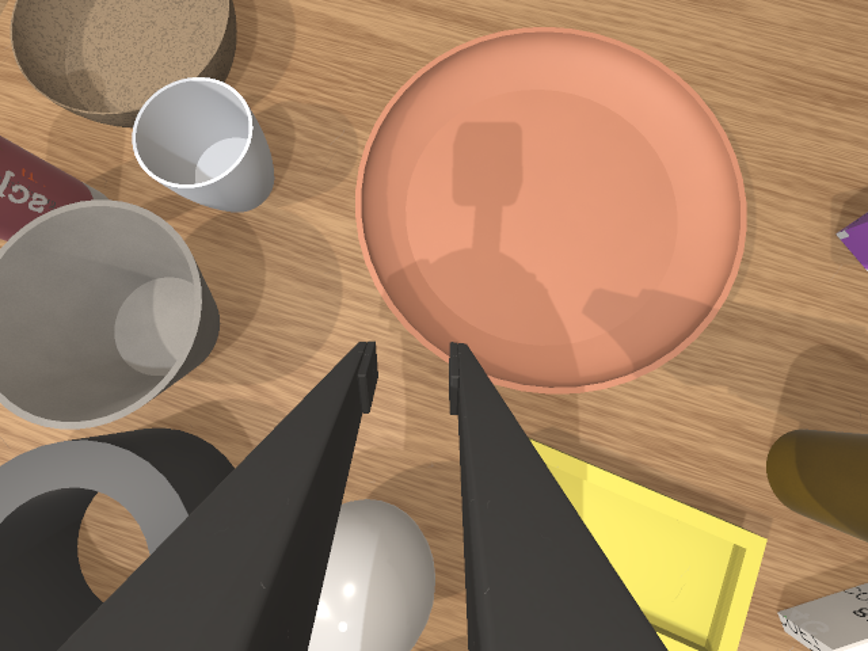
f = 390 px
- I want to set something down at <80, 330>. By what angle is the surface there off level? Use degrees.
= 67
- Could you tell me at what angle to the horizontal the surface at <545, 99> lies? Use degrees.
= 0
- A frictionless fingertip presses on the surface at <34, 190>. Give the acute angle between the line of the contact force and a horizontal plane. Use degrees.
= 0
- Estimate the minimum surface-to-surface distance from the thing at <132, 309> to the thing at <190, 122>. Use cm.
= 1.7
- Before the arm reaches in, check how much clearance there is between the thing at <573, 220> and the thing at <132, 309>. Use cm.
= 7.7
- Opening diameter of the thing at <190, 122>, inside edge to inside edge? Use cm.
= 5.7
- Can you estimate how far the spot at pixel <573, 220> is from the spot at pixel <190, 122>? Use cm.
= 22.6
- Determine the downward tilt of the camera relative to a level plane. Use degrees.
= 81
